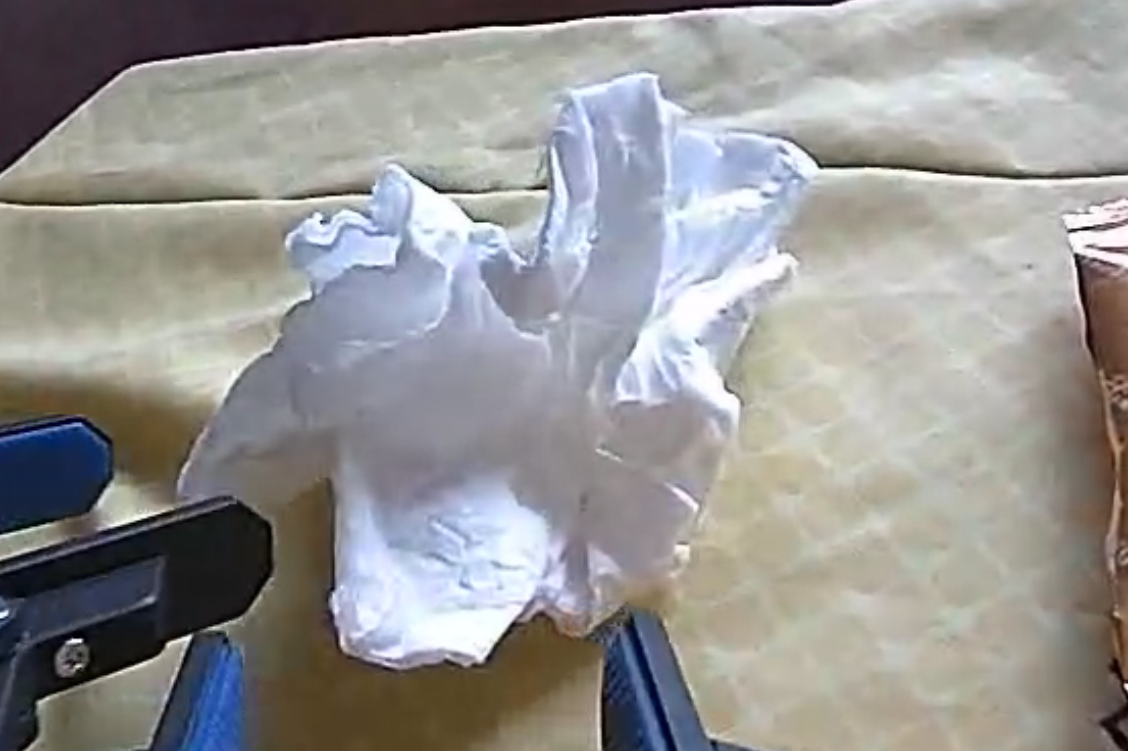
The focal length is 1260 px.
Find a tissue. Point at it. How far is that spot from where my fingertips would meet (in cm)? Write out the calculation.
Where the fingertips would meet: at (427, 705), depth ≈ 12.9 cm
Tissue: at (513, 417), depth ≈ 19.4 cm
Ahead = object depth − fingertip depth = 19.4 − 12.9 = 6.5 cm
Right of the fingertips ≈ 1.4 cm
Down from the fingertips ≈ -2.8 cm
Straight-line distance = √(ahead² + right² + down²) = √(6.5² + 1.4² + (-2.8)²) = 7.2 cm
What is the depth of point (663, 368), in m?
0.197
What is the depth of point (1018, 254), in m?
0.228
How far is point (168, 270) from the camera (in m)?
0.334
